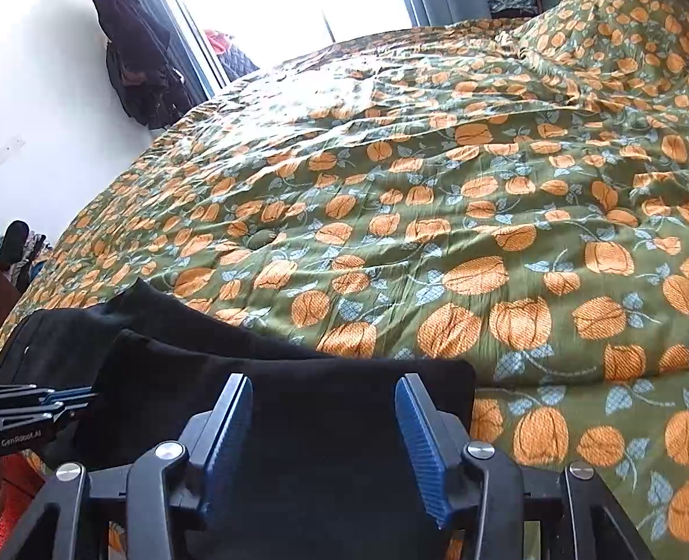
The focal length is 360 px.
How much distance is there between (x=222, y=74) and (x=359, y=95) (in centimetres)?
270.3

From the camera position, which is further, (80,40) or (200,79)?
(200,79)

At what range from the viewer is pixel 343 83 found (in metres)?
0.87

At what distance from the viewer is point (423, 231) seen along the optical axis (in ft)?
1.14

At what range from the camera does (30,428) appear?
161mm

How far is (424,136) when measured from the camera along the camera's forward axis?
18.54 inches

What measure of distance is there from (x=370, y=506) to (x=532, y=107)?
0.58m

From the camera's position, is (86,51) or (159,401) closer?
(159,401)

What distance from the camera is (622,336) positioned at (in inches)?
7.17

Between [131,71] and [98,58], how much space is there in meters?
0.37

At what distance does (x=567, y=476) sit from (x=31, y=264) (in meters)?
2.06

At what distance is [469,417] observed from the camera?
0.18 metres

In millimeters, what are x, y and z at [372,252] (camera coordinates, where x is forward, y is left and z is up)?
(340, -27, 26)

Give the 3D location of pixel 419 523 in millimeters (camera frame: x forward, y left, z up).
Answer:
(150, -41, -126)

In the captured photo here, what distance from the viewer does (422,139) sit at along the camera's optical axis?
0.47 metres

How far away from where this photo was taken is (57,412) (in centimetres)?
20.4

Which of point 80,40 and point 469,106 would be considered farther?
point 80,40

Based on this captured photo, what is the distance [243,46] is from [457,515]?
12.357 feet

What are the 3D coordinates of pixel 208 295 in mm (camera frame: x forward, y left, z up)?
(360, 145, -17)

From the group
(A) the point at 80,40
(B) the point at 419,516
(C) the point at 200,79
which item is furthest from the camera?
(C) the point at 200,79

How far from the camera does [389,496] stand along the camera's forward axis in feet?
0.55

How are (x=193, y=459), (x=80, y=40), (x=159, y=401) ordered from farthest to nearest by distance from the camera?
1. (x=80, y=40)
2. (x=159, y=401)
3. (x=193, y=459)

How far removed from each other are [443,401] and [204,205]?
47.8cm
